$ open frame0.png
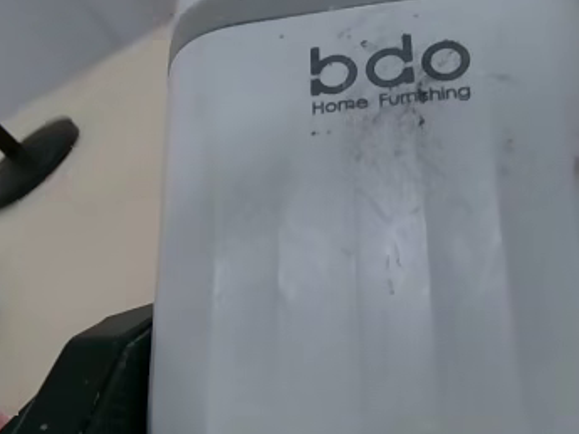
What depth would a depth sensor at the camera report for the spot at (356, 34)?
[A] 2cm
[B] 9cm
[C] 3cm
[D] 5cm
[B] 9cm
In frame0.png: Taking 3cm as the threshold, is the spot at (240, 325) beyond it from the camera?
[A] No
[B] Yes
[B] Yes
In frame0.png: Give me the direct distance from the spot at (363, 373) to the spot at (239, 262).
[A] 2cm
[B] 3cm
[A] 2cm
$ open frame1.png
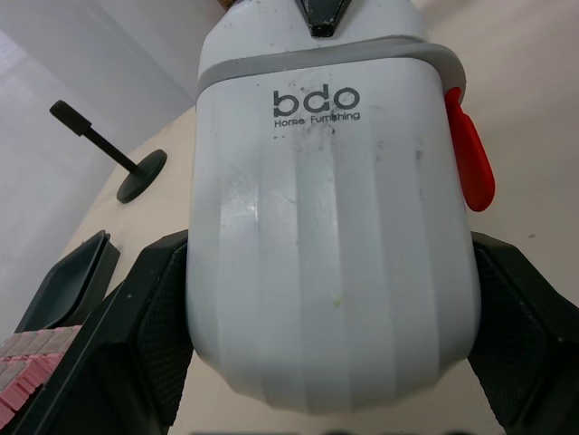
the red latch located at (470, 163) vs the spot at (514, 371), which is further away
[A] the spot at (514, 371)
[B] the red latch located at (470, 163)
[B] the red latch located at (470, 163)
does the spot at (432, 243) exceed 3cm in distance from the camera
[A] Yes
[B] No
[A] Yes
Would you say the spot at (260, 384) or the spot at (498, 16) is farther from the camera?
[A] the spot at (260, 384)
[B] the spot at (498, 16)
[B] the spot at (498, 16)
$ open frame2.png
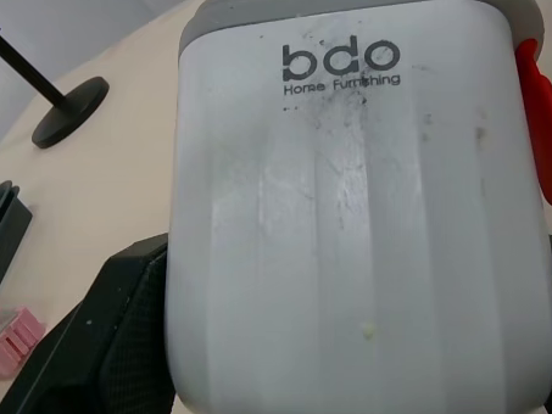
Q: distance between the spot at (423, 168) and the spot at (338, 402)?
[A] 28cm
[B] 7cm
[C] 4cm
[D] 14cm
[C] 4cm
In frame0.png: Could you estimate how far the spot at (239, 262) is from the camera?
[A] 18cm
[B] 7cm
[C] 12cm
[B] 7cm
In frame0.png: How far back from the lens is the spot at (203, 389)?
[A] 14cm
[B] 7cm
[B] 7cm
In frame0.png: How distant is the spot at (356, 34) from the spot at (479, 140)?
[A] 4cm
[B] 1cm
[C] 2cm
[C] 2cm
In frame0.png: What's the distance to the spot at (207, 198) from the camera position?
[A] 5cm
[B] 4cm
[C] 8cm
[C] 8cm
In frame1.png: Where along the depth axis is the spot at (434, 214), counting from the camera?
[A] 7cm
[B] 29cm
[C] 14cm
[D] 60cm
[A] 7cm
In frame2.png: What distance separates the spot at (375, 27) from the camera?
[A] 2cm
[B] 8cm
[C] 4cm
[B] 8cm
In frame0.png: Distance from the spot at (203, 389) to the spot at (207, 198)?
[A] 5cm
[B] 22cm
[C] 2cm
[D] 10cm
[C] 2cm
